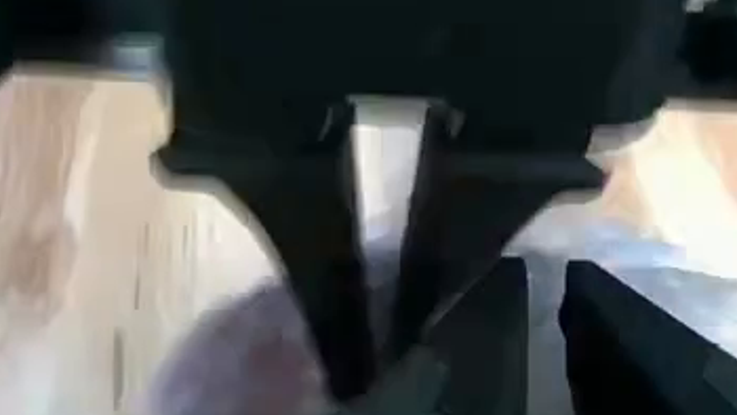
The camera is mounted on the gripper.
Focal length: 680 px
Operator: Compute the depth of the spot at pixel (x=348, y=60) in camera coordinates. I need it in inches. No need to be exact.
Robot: 3 inches
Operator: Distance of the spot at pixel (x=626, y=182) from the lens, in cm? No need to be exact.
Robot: 28 centimetres
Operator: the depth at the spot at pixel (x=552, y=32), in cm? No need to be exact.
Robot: 7 centimetres
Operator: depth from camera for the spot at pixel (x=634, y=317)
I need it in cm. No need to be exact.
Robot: 8 centimetres
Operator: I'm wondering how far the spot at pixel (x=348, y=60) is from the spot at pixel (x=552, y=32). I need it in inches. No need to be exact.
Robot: 1 inch
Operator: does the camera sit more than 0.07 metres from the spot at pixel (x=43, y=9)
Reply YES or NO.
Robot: YES
